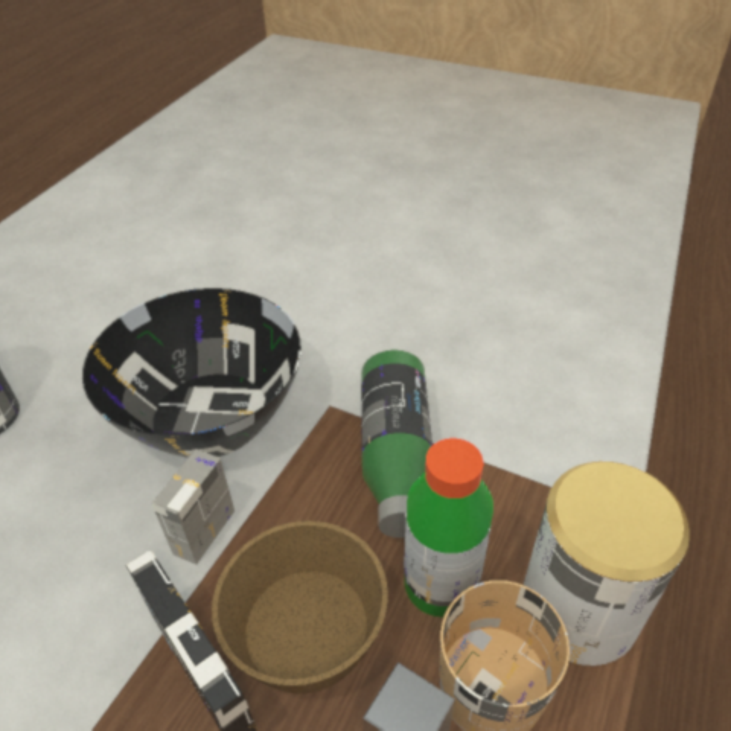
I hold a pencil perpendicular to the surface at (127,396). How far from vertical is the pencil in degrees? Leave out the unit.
61
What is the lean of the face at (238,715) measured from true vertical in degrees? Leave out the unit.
0
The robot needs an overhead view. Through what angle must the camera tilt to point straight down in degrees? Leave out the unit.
45
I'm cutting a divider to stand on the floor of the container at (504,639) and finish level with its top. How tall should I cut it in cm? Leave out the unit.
5.3
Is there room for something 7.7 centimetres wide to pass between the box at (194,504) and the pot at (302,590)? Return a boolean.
false
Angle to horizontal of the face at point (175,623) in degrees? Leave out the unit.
0
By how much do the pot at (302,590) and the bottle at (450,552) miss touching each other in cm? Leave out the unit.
1.6
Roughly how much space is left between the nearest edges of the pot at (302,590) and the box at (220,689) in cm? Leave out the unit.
0.5
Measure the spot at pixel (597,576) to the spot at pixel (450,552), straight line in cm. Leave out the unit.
8.0
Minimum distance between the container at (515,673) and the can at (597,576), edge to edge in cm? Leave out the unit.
0.5
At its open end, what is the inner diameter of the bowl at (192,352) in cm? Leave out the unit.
15.2
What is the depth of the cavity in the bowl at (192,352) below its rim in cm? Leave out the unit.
6.5
